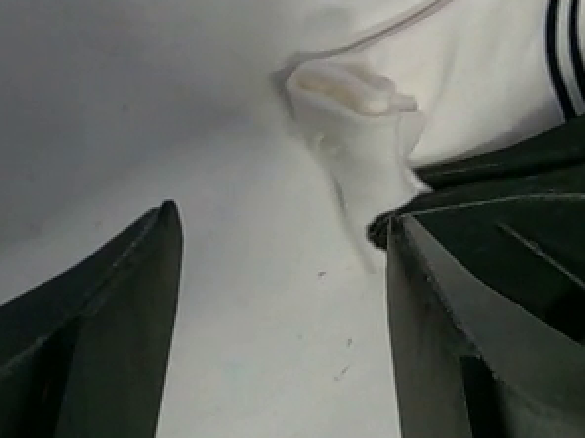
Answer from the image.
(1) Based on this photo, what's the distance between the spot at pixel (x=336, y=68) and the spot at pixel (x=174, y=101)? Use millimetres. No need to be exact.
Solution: 45 mm or so.
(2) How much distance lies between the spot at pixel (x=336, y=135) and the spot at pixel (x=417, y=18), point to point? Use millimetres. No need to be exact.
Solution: About 37 mm.
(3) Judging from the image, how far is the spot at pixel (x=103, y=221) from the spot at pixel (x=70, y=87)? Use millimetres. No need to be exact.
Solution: ~35 mm
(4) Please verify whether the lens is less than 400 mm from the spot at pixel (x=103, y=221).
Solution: yep
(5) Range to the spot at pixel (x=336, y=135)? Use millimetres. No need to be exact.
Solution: It's 195 mm away.
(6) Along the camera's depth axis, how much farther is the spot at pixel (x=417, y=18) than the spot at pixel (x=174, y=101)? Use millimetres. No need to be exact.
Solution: 31 mm farther.
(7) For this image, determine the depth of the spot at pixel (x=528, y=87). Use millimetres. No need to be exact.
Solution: Estimated at 247 mm.
